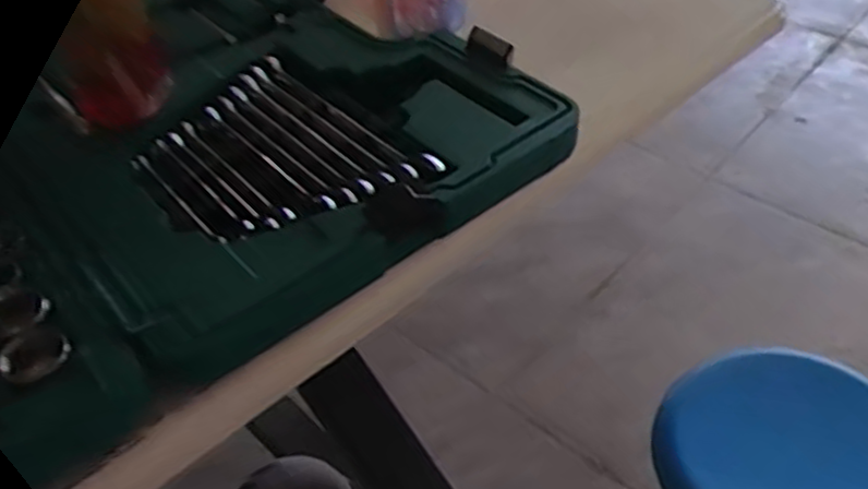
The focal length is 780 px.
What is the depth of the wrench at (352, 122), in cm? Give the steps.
Edges: (262, 61), (444, 173)
Actual span across the line of sight: about 17.9 cm
Span in the image = sqrt((444 - 262)^2 + (173 - 61)^2) = 214 px
Distance from the camera = focal length * actual span / span in the image = 780 * 17.9 / 214 = 65.2 cm
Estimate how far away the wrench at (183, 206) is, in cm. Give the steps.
Edges: (136, 157), (222, 243)
Actual span across the line of sight: about 9.2 cm
Span in the image = sqrt((222 - 136)^2 + (243 - 157)^2) = 122 px
Distance from the camera = focal length * actual span / span in the image = 780 * 9.2 / 122 = 58.8 cm
